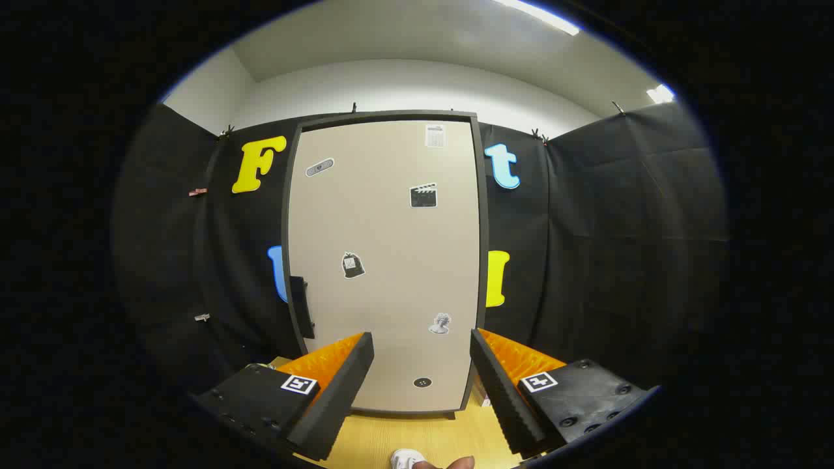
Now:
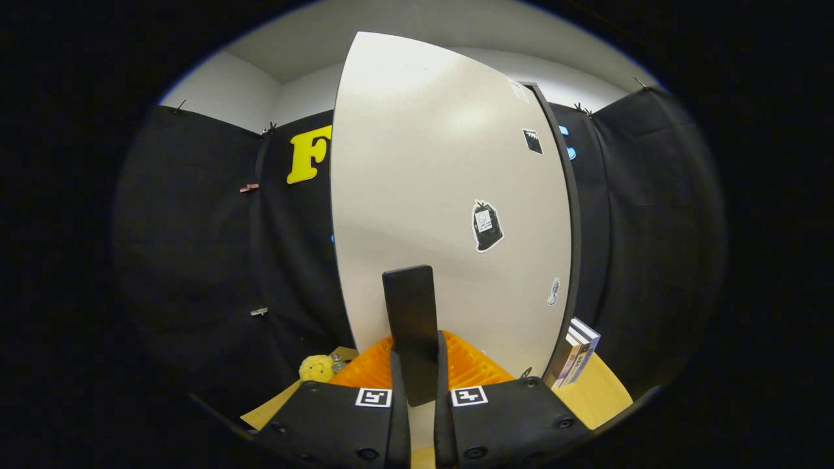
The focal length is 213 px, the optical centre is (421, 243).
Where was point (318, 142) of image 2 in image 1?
[267, 153]
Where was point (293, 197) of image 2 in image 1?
[235, 206]
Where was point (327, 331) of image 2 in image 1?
[263, 340]
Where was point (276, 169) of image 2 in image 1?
[224, 175]
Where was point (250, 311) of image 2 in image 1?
[194, 316]
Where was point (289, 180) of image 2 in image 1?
[234, 189]
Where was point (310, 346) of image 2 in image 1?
[249, 355]
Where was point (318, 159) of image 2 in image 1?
[263, 170]
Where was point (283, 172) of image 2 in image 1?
[230, 180]
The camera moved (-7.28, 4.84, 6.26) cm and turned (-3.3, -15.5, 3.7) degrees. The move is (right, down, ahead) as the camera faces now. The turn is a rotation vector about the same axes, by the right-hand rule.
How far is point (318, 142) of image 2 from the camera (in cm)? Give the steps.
Match in image 1: (267, 153)
Lens distortion: too large to triangulate
Depth by eye ≈ 82.2 cm
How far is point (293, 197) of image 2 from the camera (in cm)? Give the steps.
Match in image 1: (235, 206)
Lens distortion: too large to triangulate
Depth by eye ≈ 82.2 cm
